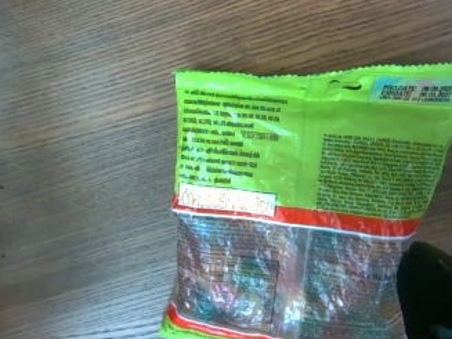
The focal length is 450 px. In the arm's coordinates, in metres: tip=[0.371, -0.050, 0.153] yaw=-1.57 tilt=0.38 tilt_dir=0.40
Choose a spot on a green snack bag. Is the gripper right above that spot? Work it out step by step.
Green snack bag: at (313, 151)
Going straight down, the gripper lands at: (218, 149)
Gap right in the image ≈ 0.047 m
Gap up in the image ≈ 0.001 m
Image right, in the arm's axes = (cos(yaw), sin(yaw)) = (cos(-1.57), sin(-1.57)) = (0.001, -1.000)
Image up, in the arm's axes = (-sin(yaw), cos(yaw)) = (1.000, 0.001)
Move = gap right × image right + gap up × image up = 0.047 × (0.001, -1.000) + 0.001 × (1.000, 0.001) = (0.001, -0.047) m
New position = tip + move = (0.371, -0.050) + (0.001, -0.047) = (0.372, -0.097) m
Length of the move = √(0.001² + (-0.047)²) = 0.047 m
Lined up (within 0.02 m)? 0.047 ≥ 0.02, so no
